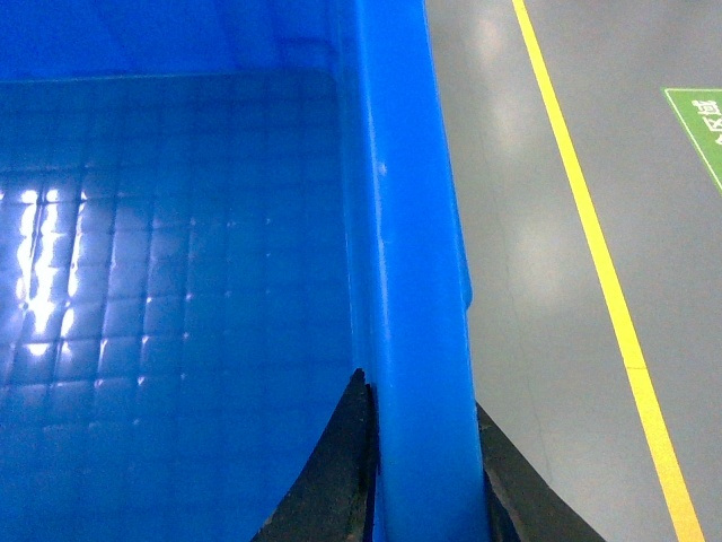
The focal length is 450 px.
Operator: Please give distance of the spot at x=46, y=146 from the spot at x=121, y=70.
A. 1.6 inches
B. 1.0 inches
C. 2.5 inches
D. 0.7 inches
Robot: C. 2.5 inches
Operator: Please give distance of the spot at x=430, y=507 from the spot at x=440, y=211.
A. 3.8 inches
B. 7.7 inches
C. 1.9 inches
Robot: C. 1.9 inches
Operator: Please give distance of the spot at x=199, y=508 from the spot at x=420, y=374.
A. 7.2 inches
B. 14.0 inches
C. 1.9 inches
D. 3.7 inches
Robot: A. 7.2 inches
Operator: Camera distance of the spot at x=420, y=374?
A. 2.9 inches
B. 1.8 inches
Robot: A. 2.9 inches
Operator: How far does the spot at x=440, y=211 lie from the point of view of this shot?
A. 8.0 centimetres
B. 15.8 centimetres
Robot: A. 8.0 centimetres
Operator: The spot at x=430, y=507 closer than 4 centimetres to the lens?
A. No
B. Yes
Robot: A. No
